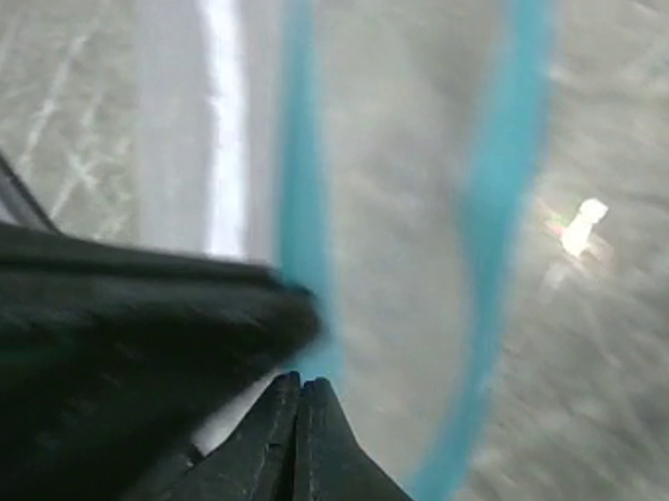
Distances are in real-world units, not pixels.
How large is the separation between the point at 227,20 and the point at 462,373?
0.208 meters

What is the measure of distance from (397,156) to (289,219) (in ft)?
0.227

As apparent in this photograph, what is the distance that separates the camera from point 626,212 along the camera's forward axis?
244 mm

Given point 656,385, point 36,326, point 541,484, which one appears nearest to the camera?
point 36,326

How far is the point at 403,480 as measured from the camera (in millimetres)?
314

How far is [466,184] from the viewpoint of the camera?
0.287 m

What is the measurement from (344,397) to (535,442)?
0.309 feet

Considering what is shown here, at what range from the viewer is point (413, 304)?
12.05 inches

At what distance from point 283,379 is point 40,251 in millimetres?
48

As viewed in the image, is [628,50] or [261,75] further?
[261,75]

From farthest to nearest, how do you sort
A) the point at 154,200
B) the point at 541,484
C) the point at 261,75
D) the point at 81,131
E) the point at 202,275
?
the point at 81,131 > the point at 154,200 > the point at 261,75 > the point at 541,484 > the point at 202,275

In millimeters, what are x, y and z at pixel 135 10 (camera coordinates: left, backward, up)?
(112, -441, 134)

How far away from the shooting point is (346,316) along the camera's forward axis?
0.333 m

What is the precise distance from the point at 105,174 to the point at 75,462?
0.357 metres

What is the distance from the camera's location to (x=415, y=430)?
30.9 cm

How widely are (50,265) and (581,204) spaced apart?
0.585 feet

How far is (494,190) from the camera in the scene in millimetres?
278

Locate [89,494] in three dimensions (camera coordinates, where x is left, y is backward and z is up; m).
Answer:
(0.046, -0.142, -0.046)

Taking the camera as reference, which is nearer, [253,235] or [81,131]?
[253,235]

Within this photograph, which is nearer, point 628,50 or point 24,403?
point 24,403

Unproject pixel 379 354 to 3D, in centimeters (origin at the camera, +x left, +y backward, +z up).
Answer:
(-1.9, -32.0, -4.3)

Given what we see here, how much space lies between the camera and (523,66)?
26.8 cm

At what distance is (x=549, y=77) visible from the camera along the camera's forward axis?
262 mm
